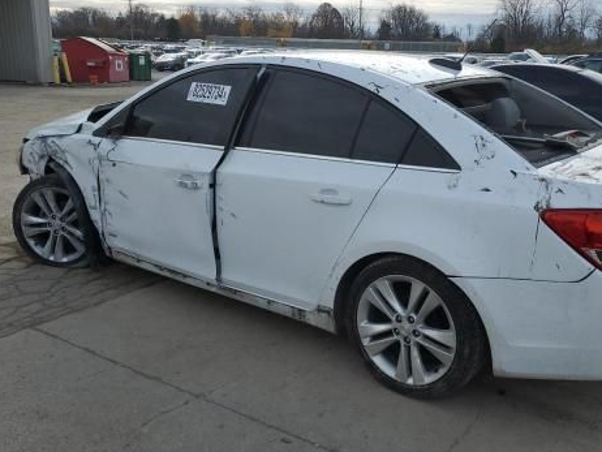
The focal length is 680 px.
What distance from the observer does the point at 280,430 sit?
3.09 metres

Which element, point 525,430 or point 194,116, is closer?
point 525,430

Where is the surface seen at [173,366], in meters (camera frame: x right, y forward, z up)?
(-0.67, 3.69, -0.75)

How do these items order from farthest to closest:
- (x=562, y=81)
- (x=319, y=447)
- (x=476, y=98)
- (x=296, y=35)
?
(x=296, y=35) > (x=562, y=81) > (x=476, y=98) > (x=319, y=447)

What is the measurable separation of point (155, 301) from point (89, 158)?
1.07 m

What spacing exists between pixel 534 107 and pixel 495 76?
0.38m

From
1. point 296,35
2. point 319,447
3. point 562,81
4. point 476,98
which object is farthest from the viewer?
point 296,35

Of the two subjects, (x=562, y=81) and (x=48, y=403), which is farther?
(x=562, y=81)

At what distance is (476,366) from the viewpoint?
3.11 m

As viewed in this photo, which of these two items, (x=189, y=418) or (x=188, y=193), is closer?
(x=189, y=418)

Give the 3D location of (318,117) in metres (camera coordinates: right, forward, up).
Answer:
(0.09, 3.60, 0.57)

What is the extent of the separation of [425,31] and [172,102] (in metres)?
78.9

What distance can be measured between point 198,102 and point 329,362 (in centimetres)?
173

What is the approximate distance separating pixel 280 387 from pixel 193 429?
538mm

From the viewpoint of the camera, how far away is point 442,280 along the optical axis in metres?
3.06

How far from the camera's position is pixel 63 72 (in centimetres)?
2616

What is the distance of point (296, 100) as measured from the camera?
146 inches

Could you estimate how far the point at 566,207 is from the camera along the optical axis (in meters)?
2.76

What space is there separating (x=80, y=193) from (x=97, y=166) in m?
0.33

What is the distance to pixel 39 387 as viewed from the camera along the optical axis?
346 cm

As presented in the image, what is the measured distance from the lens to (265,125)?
3805 millimetres

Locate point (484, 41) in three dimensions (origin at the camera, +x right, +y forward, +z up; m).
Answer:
(19.85, 72.94, 20.08)

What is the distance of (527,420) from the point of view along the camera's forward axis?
318 centimetres
